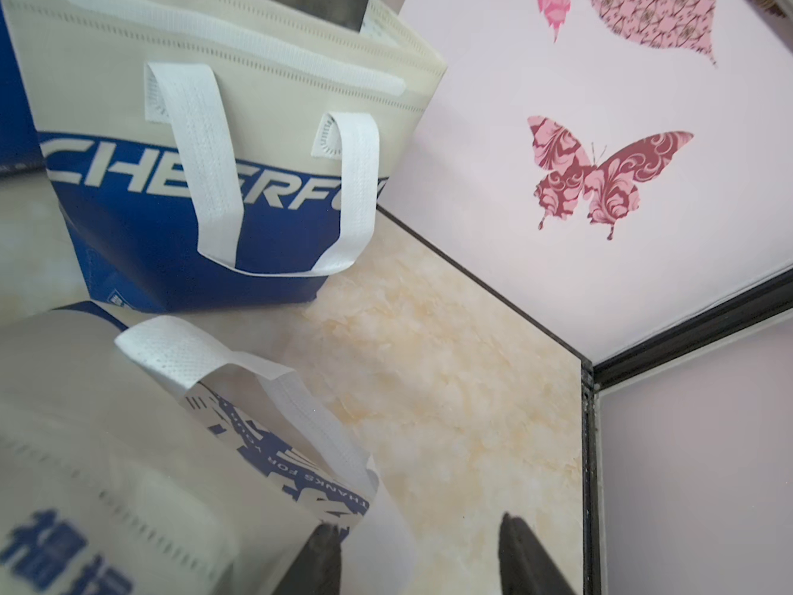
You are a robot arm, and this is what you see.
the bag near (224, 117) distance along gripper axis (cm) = 16.0
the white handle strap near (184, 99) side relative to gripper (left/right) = left
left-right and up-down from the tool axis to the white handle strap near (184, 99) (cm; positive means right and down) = -11.2, -8.8
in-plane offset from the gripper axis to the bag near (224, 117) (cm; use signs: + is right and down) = -10.0, -8.1
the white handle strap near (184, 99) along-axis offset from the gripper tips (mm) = 149
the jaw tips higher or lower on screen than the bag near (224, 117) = lower
